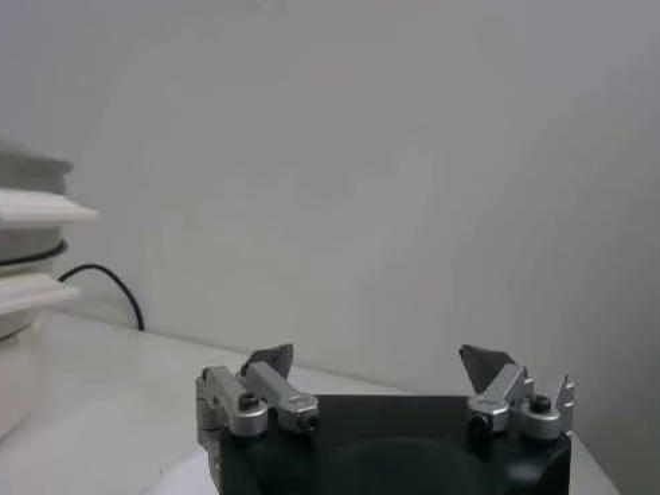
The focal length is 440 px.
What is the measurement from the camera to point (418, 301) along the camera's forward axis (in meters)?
0.573

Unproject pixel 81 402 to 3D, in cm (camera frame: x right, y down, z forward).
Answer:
(-23.8, 14.9, 43.6)

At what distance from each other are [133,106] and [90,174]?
117 mm

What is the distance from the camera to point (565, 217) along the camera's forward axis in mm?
527

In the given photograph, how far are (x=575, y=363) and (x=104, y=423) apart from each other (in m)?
0.535

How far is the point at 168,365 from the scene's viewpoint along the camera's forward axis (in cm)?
54.7

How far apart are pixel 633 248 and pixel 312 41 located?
0.482 metres

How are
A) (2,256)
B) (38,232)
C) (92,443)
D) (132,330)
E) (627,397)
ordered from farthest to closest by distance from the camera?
1. (132,330)
2. (627,397)
3. (92,443)
4. (38,232)
5. (2,256)

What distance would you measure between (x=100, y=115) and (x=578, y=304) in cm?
70.0

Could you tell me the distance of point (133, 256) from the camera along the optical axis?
65.1 centimetres

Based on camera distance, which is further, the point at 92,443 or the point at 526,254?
the point at 526,254

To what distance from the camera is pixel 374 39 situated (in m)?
0.556

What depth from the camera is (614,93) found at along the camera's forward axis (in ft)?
1.646

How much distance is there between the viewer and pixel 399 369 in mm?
586

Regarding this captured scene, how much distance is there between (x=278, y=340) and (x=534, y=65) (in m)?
0.483

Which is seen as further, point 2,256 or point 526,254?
point 526,254

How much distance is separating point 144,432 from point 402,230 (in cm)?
36.2

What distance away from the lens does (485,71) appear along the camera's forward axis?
53.0 centimetres

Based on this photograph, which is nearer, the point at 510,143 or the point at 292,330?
the point at 510,143

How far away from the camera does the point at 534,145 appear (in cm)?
52.7

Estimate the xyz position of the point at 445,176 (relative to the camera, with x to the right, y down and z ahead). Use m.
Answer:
(0.148, -0.090, 0.552)

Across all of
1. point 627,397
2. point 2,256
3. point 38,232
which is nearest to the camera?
point 2,256

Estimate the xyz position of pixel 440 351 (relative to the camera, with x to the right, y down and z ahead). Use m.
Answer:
(0.146, 0.138, 0.573)
